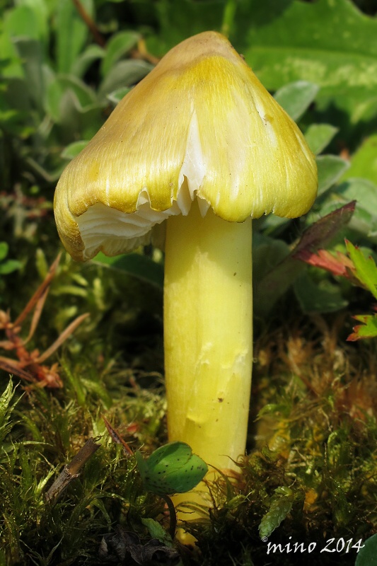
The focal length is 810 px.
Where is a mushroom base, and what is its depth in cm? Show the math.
Position in the image: (209, 335)
Edges: (185, 498), (196, 203)
Apparent size = √((196 − 185)² + (498 − 203)²) = 295 px
True size ≈ 5.1 cm
Depth = focal length × true size / apparent size = 810 × 5.1 / 295 = 14.0 cm
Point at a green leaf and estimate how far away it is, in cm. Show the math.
Position in the image: (296, 267)
Edges: (254, 308), (349, 203)
Apparent size = √((349 − 254)² + (308 − 203)²) = 142 px
True size ≈ 2.8 cm
Depth = focal length × true size / apparent size = 810 × 2.8 / 142 = 16.0 cm
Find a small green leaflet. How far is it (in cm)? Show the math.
Position in the image: (171, 469)
Edges: (139, 471), (206, 466)
Apparent size = √((206 − 139)² + (471 − 466)²) = 67 px
True size ≈ 1.1 cm
Depth = focal length × true size / apparent size = 810 × 1.1 / 67 = 13.3 cm
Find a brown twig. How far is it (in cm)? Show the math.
Position in the image: (71, 470)
Edges: (47, 500), (94, 441)
Apparent size = √((94 − 47)² + (500 − 441)²) = 75 px
True size ≈ 1.2 cm
Depth = focal length × true size / apparent size = 810 × 1.2 / 75 = 13.0 cm
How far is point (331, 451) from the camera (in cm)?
14.8
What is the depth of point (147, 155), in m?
0.126
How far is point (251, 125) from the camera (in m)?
0.128
